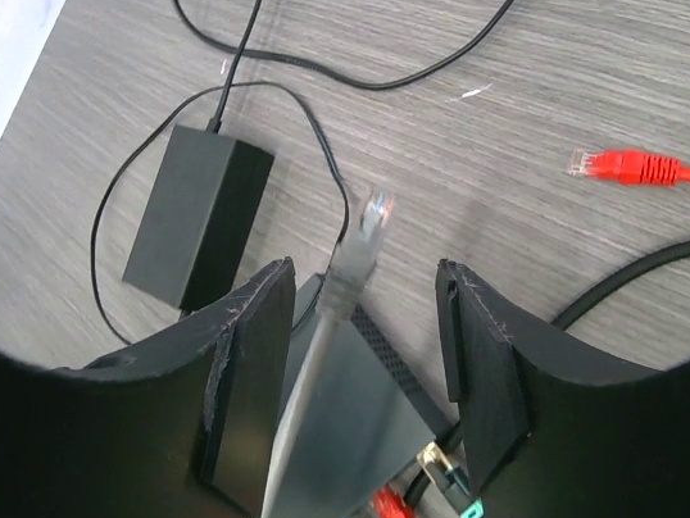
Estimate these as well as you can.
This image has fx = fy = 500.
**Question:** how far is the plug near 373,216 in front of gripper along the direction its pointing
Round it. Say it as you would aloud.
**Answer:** two centimetres

